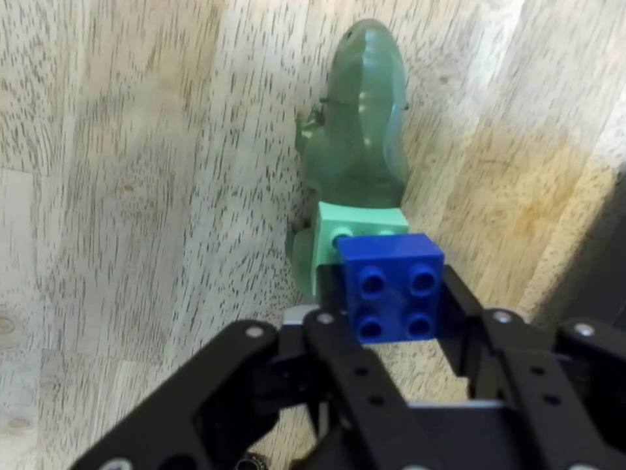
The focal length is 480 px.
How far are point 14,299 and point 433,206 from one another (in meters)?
0.222

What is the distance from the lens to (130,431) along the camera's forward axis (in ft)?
0.280

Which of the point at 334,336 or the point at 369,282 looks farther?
the point at 369,282

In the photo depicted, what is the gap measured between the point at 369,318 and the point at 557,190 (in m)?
0.162

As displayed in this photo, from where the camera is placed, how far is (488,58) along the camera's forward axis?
222mm

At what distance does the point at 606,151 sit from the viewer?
24.9cm

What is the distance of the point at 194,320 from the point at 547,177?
0.661 feet

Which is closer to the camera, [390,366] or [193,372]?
[193,372]

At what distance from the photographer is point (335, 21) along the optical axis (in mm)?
207

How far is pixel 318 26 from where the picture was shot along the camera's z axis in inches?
8.16

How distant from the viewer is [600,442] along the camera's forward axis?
0.250ft

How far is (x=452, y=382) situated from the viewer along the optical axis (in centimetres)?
30.0

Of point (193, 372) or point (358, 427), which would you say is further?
point (193, 372)

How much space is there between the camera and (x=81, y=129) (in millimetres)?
212

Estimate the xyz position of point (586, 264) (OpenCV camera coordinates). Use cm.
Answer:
(15.5, 1.7, 27.6)

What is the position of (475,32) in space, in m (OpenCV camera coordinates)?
(0.073, -0.091, 0.217)

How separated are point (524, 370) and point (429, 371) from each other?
0.677ft

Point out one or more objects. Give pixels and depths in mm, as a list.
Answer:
- blue block [390, 287]: 148 mm
- toy dinosaur [365, 130]: 176 mm
